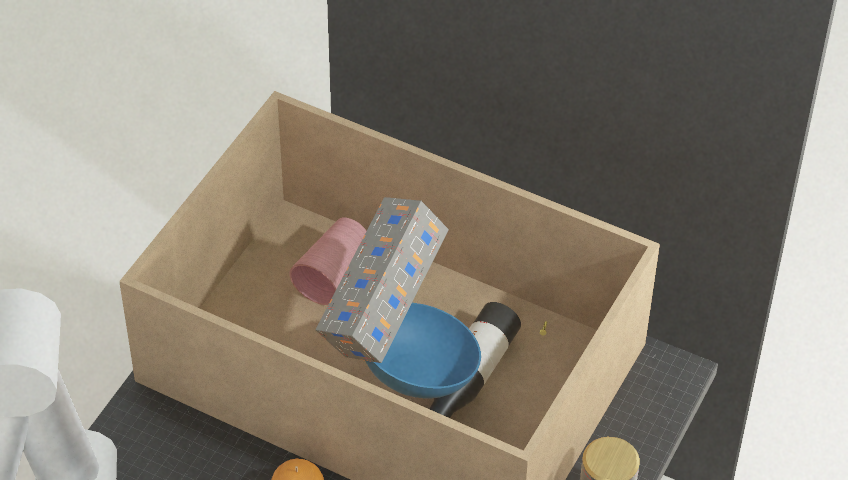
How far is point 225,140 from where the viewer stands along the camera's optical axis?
410.2 centimetres

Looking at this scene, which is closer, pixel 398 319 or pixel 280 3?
pixel 398 319

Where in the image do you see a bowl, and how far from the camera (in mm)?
[429,355], 2912 mm

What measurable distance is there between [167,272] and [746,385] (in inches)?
38.68

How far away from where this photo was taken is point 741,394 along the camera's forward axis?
3.350 metres

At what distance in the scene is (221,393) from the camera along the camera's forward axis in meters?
2.859

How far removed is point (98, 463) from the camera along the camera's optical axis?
2706 millimetres

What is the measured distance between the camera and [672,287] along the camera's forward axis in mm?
3246

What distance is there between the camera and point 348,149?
3007mm

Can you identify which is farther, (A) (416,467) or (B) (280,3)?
(B) (280,3)

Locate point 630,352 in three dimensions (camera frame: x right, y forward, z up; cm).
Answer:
(28.6, 293.1, -15.6)

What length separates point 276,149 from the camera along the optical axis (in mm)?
3073

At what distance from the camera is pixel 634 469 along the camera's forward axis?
2733 mm

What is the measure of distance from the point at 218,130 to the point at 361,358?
4.619 feet

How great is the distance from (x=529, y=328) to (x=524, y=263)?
9.7 cm

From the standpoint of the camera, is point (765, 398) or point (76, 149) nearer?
point (765, 398)

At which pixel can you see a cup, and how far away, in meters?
(327,261), 2.995 meters

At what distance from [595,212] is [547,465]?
600 mm

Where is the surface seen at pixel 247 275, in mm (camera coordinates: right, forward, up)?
(-257, 3075, -52)
